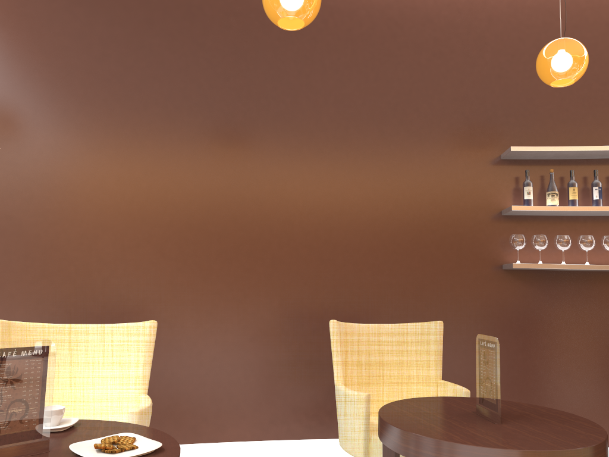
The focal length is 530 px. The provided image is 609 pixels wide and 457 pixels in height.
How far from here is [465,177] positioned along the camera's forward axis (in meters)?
4.16

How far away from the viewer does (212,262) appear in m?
3.81

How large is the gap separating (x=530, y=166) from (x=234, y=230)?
2361 millimetres

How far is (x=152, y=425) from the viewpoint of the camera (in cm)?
359

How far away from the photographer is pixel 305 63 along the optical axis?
4.13 m

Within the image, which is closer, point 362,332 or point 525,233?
point 362,332

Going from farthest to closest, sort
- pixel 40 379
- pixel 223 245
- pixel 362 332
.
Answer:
pixel 223 245 > pixel 362 332 > pixel 40 379

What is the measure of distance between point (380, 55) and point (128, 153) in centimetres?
211

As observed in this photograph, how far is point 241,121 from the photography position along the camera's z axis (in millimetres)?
3977

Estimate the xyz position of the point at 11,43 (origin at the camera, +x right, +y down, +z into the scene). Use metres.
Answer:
(-1.97, -1.24, 3.55)

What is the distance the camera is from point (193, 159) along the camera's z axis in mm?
3854

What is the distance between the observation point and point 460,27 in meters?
4.29

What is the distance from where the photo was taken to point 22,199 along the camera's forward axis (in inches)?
137

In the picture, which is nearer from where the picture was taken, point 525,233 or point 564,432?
point 564,432

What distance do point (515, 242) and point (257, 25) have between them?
2.56 m

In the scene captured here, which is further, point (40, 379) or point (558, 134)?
point (558, 134)

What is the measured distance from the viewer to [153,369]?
3632mm

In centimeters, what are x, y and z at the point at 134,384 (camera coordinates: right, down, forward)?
(-81, 74, 251)

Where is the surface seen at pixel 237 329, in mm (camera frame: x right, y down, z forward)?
(-483, 728, 3809)

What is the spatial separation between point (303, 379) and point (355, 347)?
0.89 meters

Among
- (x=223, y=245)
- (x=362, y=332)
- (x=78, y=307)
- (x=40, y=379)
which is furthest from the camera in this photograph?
(x=223, y=245)

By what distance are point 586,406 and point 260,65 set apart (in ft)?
11.6

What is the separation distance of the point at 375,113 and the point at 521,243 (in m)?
1.49
